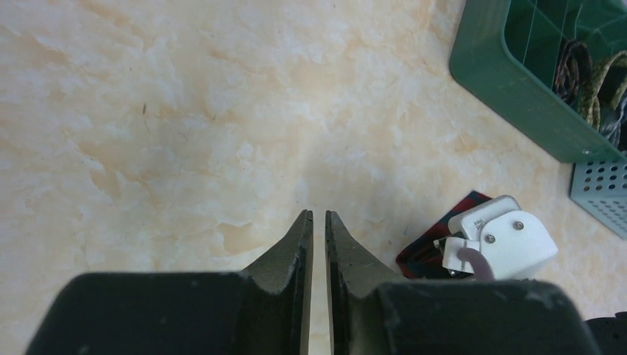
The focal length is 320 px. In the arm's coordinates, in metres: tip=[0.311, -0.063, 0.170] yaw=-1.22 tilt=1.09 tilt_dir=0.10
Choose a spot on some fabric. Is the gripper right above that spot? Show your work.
Fabric: at (418, 259)
Spot straight below the gripper: (245, 223)
Offset right in the picture ≈ 0.191 m
Offset up in the picture ≈ -0.038 m
Picture right, in the arm's axes = (cos(yaw), sin(yaw)) = (cos(-1.22), sin(-1.22)) = (0.344, -0.939)
Picture up, in the arm's axes = (-sin(yaw), cos(yaw)) = (0.939, 0.344)
Move = offset right × picture right + offset up × picture up = 0.191 × (0.344, -0.939) + (-0.038) × (0.939, 0.344) = (0.030, -0.192) m
New position = tip + move = (0.311, -0.063) + (0.030, -0.192) = (0.341, -0.255) m
Distance to move = √(0.030² + (-0.192)²) = 0.194 m
Lined up (within 0.02 m)? 0.194 ≥ 0.02, so no
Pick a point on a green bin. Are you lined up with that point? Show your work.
Green bin: at (512, 31)
Spot straight below the gripper: (245, 223)
Offset right in the picture ≈ 0.327 m
Offset up in the picture ≈ 0.251 m
Picture right, in the arm's axes = (cos(yaw), sin(yaw)) = (cos(-1.22), sin(-1.22)) = (0.344, -0.939)
Picture up, in the arm's axes = (-sin(yaw), cos(yaw)) = (0.939, 0.344)
Move = offset right × picture right + offset up × picture up = 0.327 × (0.344, -0.939) + 0.251 × (0.939, 0.344) = (0.348, -0.221) m
New position = tip + move = (0.311, -0.063) + (0.348, -0.221) = (0.659, -0.284) m
Distance to move = √(0.348² + (-0.221)²) = 0.412 m
Lined up (within 0.02 m)? 0.412 ≥ 0.02, so no
